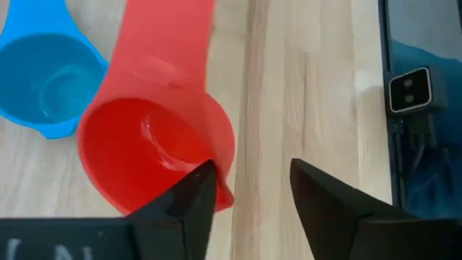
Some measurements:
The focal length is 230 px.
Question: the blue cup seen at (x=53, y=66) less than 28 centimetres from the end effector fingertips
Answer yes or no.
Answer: yes

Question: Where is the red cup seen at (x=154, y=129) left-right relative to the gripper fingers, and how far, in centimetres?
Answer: left 5.3 centimetres

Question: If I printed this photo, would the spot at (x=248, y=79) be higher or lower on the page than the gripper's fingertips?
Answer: higher

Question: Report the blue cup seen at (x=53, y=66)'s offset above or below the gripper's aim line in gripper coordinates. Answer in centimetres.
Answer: up 4.2 centimetres

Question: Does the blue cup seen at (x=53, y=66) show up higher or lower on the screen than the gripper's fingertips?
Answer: higher

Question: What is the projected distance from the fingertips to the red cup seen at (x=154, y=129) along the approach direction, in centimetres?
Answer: approx. 2.5 centimetres

